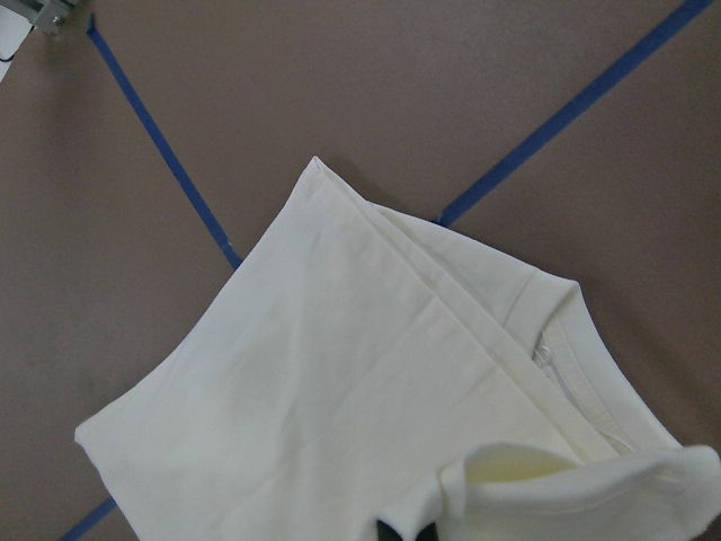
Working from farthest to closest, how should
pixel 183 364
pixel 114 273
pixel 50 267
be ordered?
pixel 50 267 > pixel 114 273 > pixel 183 364

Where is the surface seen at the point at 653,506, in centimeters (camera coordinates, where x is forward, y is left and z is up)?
(23.8, -13.4, -10.9)

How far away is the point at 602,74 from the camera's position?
29.0cm

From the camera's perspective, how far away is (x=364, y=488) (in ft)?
1.069

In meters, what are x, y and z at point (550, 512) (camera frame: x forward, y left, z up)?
(0.225, -0.081, -0.105)

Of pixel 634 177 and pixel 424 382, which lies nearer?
pixel 634 177

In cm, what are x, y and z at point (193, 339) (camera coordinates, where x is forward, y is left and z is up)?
(39.0, 12.6, -5.3)

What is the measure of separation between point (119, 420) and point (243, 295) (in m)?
0.151

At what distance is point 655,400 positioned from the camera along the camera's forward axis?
267mm

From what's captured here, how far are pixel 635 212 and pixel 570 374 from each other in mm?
94

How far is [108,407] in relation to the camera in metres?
0.418

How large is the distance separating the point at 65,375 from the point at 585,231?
0.421 metres

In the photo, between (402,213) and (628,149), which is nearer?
(628,149)

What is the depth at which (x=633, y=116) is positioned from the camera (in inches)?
11.10

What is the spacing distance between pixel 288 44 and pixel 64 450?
0.377 metres

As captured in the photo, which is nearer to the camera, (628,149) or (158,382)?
(628,149)

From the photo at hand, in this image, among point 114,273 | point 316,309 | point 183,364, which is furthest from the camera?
point 114,273

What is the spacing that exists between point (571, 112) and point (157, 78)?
324 millimetres

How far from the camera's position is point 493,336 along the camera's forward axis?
11.83 inches

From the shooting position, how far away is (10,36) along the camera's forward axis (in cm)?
50.6

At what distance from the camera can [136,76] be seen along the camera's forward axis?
0.437m

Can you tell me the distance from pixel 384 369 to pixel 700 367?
0.169 metres

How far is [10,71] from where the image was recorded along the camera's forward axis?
0.506 metres
